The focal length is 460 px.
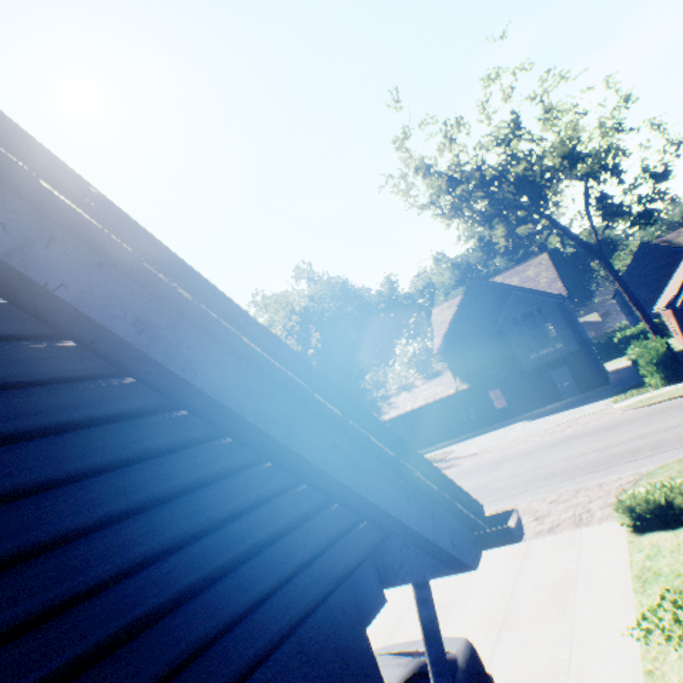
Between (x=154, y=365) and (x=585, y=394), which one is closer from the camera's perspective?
(x=154, y=365)

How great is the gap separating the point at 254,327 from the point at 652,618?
27.8ft

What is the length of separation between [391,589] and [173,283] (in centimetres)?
1290

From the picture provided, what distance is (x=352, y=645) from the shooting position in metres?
2.15

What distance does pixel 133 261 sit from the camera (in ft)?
4.37

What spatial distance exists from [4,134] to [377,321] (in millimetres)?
71616

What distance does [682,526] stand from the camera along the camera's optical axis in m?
9.51

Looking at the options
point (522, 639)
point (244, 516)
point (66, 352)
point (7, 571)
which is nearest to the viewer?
point (7, 571)

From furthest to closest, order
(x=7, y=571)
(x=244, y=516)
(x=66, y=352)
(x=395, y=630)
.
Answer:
(x=395, y=630), (x=244, y=516), (x=66, y=352), (x=7, y=571)

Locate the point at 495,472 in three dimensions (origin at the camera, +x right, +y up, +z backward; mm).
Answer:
(6645, -5566, -20649)

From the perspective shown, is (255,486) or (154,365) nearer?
(154,365)

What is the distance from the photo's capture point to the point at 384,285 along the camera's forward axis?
7493 centimetres

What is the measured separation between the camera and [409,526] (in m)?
2.15

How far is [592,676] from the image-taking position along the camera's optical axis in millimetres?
6610

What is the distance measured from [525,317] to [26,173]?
47.7 metres

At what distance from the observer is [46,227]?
122cm

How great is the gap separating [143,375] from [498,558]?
12.2 meters

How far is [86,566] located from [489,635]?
9034 mm

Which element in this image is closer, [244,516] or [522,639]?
[244,516]

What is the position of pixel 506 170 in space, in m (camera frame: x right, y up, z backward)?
(8.78, 9.17, -23.67)

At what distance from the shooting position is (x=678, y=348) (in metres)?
37.4

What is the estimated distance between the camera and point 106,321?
1260mm

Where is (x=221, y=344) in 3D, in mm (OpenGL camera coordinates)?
(-420, -4, -1593)
